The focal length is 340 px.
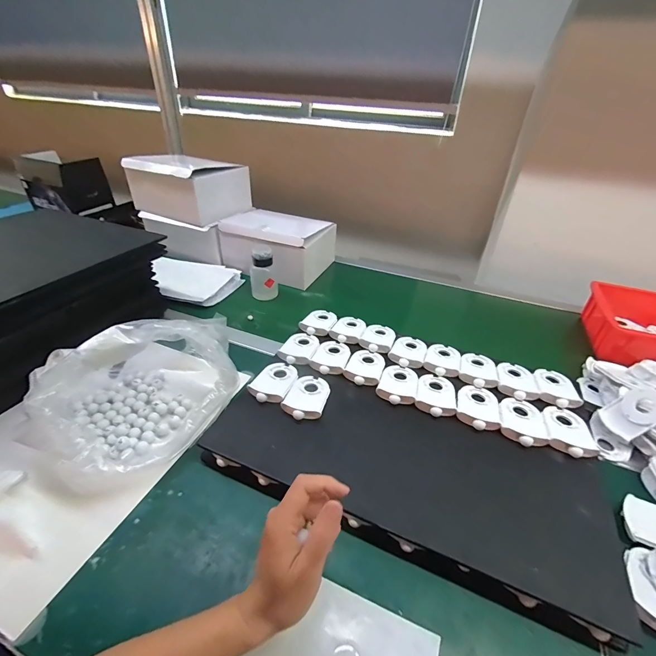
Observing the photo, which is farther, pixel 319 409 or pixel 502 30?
pixel 502 30

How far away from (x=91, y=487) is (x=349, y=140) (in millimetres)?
1788

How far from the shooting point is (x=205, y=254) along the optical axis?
0.909 metres

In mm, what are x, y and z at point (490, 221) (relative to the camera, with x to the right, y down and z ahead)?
(740, -484, 1552)

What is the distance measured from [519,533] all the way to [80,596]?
0.454 meters

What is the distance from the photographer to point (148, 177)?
0.875 metres

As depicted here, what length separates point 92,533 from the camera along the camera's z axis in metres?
0.369

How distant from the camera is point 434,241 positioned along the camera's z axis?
1772mm

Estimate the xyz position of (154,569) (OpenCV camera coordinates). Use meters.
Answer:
(-0.178, 0.248, 0.350)

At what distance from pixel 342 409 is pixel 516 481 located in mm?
239

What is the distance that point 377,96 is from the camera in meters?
1.553

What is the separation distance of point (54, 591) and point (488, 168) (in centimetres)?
176.1

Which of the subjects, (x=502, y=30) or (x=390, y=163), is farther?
(x=390, y=163)

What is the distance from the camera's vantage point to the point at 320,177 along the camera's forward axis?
1.893 meters

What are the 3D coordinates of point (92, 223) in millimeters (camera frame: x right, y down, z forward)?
(-587, -259, 850)

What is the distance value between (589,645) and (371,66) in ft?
6.116

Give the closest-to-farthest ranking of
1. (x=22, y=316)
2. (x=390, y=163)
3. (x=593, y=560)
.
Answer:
(x=593, y=560) → (x=22, y=316) → (x=390, y=163)

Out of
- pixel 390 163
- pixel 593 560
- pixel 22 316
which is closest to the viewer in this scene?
pixel 593 560

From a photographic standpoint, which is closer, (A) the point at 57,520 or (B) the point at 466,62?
(A) the point at 57,520

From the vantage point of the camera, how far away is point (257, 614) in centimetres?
26.9

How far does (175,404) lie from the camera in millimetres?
521

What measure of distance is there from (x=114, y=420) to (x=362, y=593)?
392 mm

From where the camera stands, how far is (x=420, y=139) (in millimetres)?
1542
